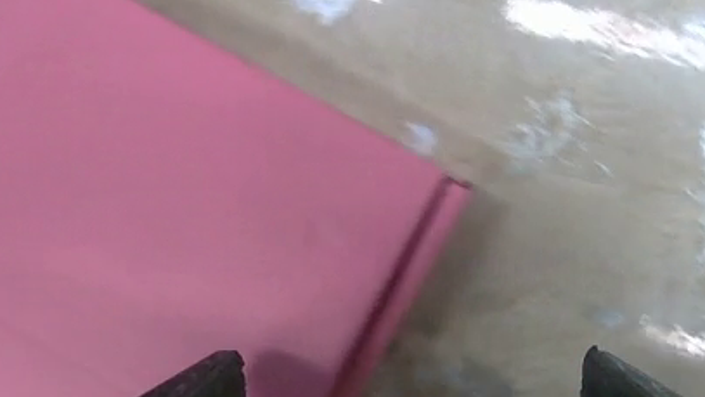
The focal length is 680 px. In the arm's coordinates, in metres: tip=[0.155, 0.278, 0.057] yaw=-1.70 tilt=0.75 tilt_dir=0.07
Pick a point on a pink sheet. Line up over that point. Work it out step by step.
Pink sheet: pixel (116, 205)
Going straight down, the gripper lands at: (442, 324)
Offset right in the picture ≈ -0.071 m
Offset up in the picture ≈ 0.035 m
Picture right, in the arm's axes = (cos(yaw), sin(yaw)) = (cos(-1.70), sin(-1.70)) = (-0.129, -0.992)
Picture up, in the arm's axes = (-sin(yaw), cos(yaw)) = (0.992, -0.129)
Move = offset right · picture right + offset up · picture up = -0.071 · (-0.129, -0.992) + 0.035 · (0.992, -0.129) = (0.044, 0.066) m
Goal = tip + move = (0.155, 0.278) + (0.044, 0.066) = (0.199, 0.344) m
Distance to move = √(0.044² + 0.066²) = 0.079 m
Lined up to begin with (within 0.02 m)? 0.079 ≥ 0.02, so no
